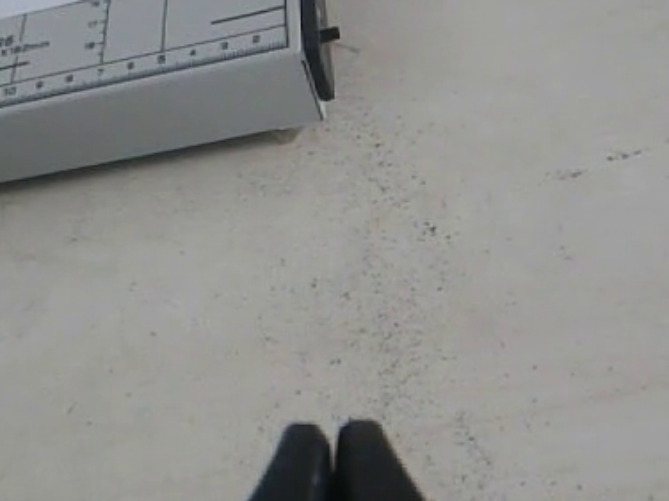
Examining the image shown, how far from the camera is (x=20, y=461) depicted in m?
0.246

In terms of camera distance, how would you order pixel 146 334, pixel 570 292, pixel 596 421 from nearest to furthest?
pixel 596 421 → pixel 570 292 → pixel 146 334

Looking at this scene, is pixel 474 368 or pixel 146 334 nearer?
pixel 474 368

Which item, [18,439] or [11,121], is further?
[11,121]

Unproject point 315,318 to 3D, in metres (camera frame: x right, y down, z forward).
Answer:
(-0.005, 0.020, 0.249)

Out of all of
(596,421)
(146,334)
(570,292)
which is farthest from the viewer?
(146,334)

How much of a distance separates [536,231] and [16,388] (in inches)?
6.22

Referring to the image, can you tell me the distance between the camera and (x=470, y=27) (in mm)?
299

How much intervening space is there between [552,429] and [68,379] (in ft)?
0.452

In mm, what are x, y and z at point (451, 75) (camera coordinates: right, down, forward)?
(38, -58, 289)

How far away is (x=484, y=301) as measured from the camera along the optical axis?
240 millimetres

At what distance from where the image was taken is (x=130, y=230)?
28.4cm

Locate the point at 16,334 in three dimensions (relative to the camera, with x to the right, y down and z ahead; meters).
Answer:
(-0.097, 0.026, 0.271)

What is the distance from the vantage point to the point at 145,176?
0.968ft

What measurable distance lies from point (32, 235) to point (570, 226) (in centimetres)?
17.2

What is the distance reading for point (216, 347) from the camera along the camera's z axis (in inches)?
9.92

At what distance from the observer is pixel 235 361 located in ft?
0.812

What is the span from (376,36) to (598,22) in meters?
0.074

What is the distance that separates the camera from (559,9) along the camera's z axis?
0.966 feet

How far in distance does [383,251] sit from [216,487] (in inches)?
3.20

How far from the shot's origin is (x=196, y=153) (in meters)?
0.296

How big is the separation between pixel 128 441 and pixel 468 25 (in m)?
0.175

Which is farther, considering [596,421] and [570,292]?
[570,292]
